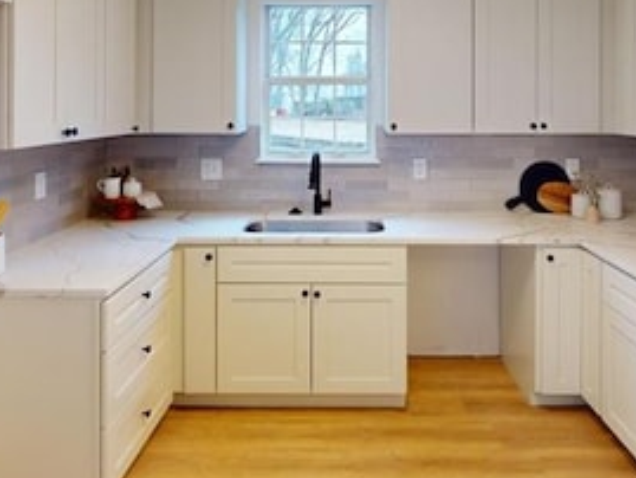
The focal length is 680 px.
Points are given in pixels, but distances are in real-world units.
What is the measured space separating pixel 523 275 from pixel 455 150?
88 centimetres

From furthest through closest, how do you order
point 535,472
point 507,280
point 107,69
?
point 507,280 > point 107,69 > point 535,472

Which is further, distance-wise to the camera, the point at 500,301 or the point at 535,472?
the point at 500,301

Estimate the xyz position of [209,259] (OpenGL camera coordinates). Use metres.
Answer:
(-0.49, -0.08, -3.10)

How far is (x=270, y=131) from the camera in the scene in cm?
393

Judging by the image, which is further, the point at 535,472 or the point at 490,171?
the point at 490,171

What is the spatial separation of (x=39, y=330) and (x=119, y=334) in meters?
0.27

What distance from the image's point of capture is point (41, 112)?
2.45m

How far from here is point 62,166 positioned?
3295 mm

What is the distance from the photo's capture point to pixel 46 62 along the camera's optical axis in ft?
8.08

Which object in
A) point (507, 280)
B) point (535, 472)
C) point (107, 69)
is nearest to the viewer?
point (535, 472)

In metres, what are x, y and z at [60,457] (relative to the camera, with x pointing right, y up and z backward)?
(-0.83, -0.70, -2.28)

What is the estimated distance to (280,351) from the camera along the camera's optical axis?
3151 mm

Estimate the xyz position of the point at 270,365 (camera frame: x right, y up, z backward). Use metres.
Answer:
(-0.21, -0.57, -3.16)

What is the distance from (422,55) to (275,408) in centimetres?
188

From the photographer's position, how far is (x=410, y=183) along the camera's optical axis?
380 cm

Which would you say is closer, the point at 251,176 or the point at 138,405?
the point at 138,405

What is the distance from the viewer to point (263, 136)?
3.90m

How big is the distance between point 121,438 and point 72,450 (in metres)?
0.22

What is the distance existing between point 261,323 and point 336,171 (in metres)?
1.09

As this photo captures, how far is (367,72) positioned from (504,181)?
1.00 metres

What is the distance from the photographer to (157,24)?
3.46 metres

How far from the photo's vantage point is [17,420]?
227cm
